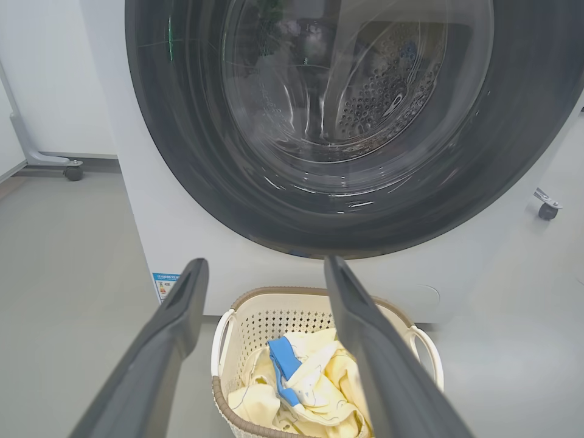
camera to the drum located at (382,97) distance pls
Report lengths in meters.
0.391 meters.
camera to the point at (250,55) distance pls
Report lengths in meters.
0.331 meters.
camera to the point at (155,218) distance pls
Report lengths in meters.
0.422 meters.
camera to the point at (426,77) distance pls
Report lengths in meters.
0.370 meters.
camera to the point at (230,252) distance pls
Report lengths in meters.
0.465 meters.
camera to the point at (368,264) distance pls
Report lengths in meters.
0.496 meters.
